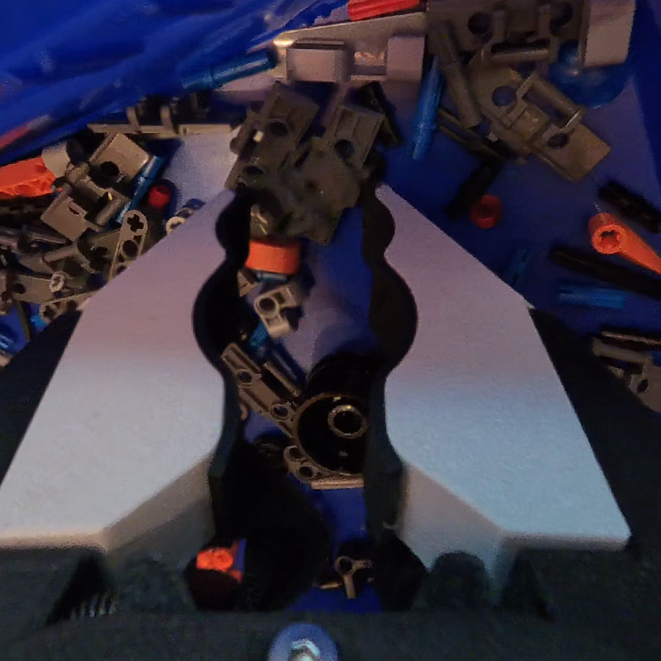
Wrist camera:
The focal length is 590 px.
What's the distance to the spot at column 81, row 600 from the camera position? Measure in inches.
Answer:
Around 2.5 in.
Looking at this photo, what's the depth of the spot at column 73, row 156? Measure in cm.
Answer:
About 14.8 cm.
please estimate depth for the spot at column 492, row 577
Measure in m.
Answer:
It's 0.069 m away.
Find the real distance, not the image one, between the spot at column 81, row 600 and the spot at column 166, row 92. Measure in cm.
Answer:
Roughly 11.6 cm.
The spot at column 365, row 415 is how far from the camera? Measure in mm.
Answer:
173 mm, roughly.
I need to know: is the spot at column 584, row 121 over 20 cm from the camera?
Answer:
no
